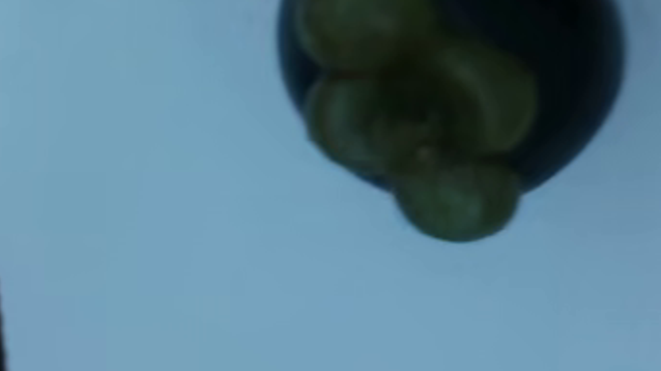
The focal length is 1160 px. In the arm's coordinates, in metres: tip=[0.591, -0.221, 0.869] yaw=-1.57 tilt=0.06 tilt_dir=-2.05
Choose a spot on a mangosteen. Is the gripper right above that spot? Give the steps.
Mangosteen: at (451, 47)
Where the gripper would land: (351, 22)
Offset right in the image ≈ 0.016 m
Offset up in the image ≈ -0.004 m
Image right, in the arm's axes = (cos(yaw), sin(yaw)) = (cos(-1.57), sin(-1.57)) = (0.001, -1.000)
Image up, in the arm's axes = (-sin(yaw), cos(yaw)) = (1.000, 0.001)
Move = offset right × image right + offset up × image up = 0.016 × (0.001, -1.000) + (-0.004) × (1.000, 0.001) = (-0.004, -0.016) m
New position = tip + move = (0.591, -0.221) + (-0.004, -0.016) = (0.587, -0.237) m
Distance to move = √((-0.004)² + (-0.016)²) = 0.016 m
Lined up (within 0.02 m)? 0.016 < 0.02, so yes
